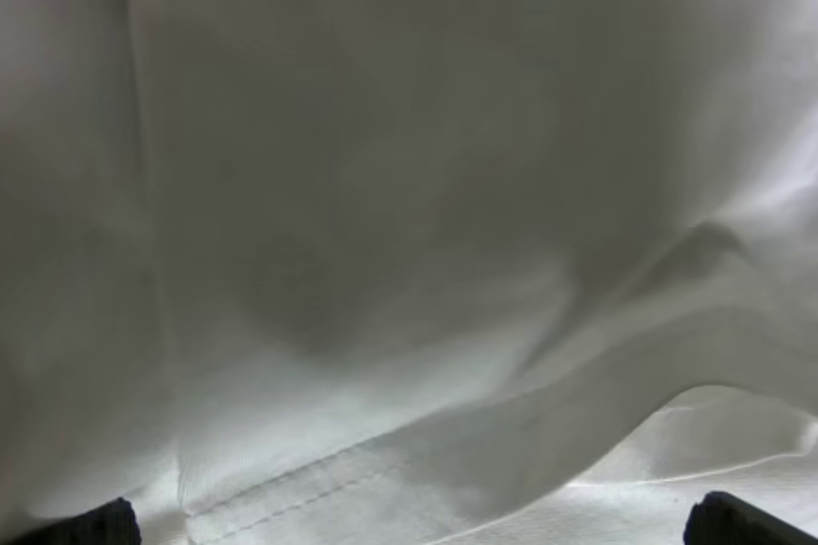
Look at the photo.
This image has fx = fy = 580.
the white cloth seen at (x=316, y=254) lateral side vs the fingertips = Left.
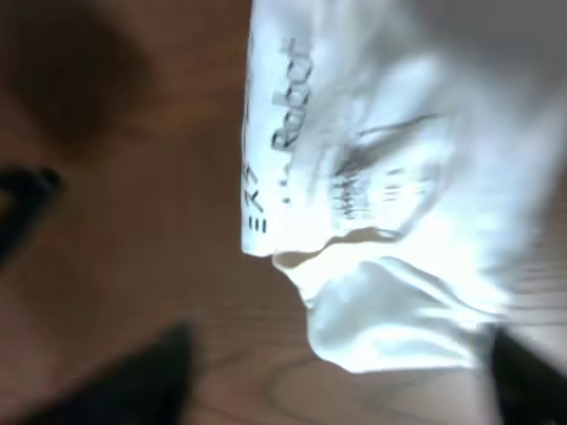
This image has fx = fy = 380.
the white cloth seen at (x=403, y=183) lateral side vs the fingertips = Right.
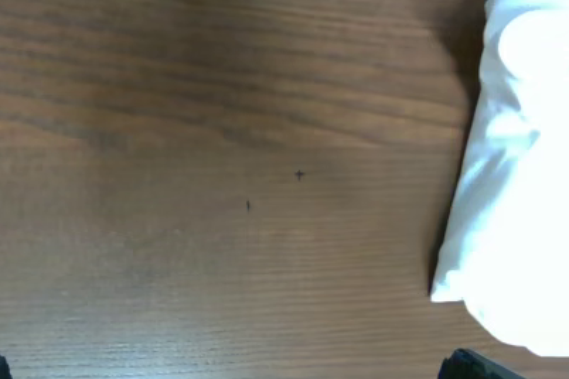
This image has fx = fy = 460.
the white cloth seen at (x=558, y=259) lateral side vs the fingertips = Right.
